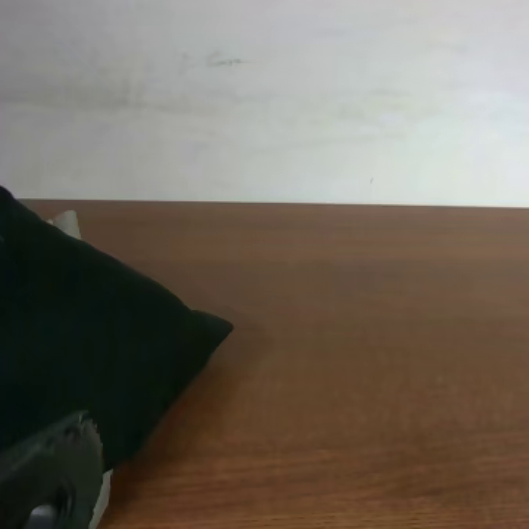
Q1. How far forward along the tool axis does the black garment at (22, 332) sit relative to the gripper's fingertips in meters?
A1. 0.147 m.

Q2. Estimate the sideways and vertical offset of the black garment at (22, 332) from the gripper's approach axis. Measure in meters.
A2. Left 0.173 m, then down 0.076 m.

